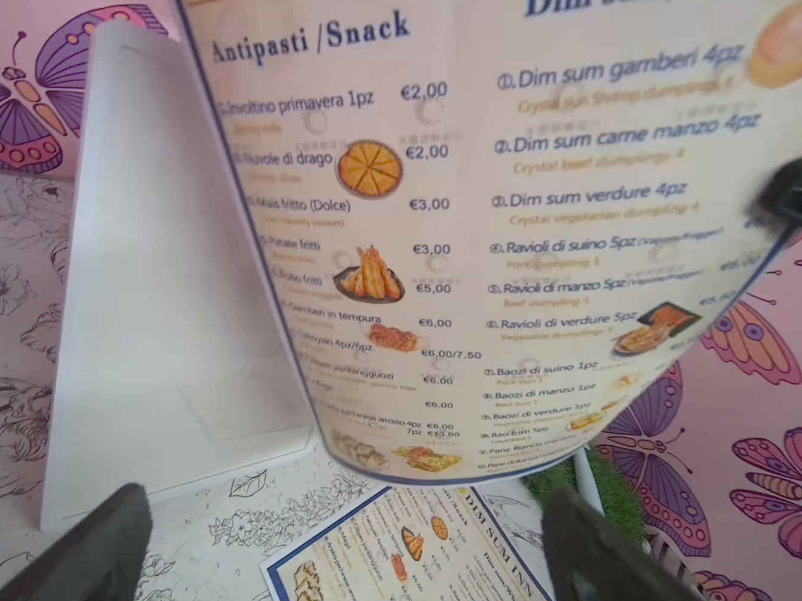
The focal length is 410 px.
Q1. If I'm the end effector, what's the offset to the menu at pixel (411, 574) from my fingertips? (Unit: millimeters) Tell me briefly.
A1. You'd move 61 mm right, 331 mm down and 169 mm forward.

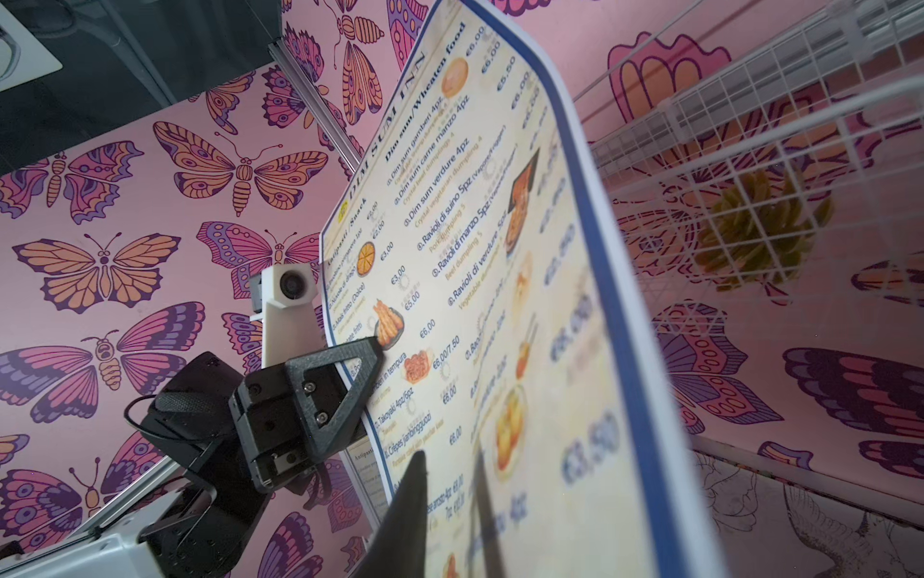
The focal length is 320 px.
Q2. If I'm the end effector, what's the offset to the menu at pixel (476, 261) from my fingertips? (Unit: millimeters) Tell me briefly.
A2. You'd move 9 mm right, 32 mm up and 70 mm forward.

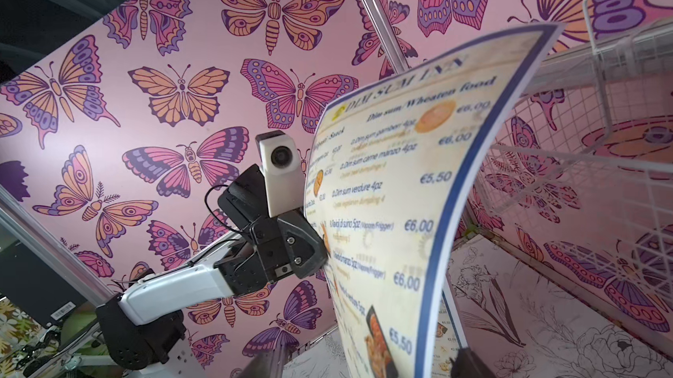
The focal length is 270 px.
Q3. If I'm the end effector, what's the offset to the menu at pixel (405, 136) from my fingertips? (Unit: millimeters) Tell me briefly.
A3. You'd move 15 mm right, 68 mm up and 42 mm forward.

